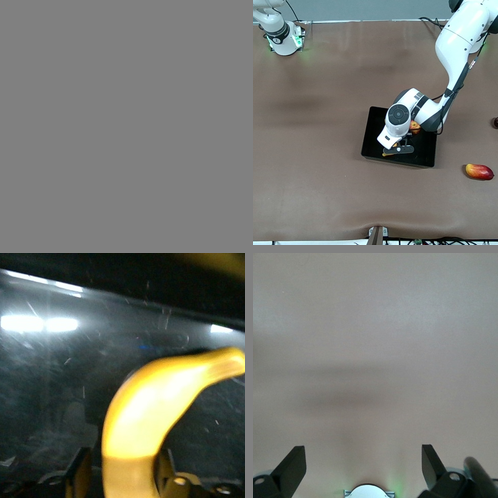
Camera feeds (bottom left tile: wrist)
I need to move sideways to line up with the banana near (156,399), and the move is 0.020 m right.
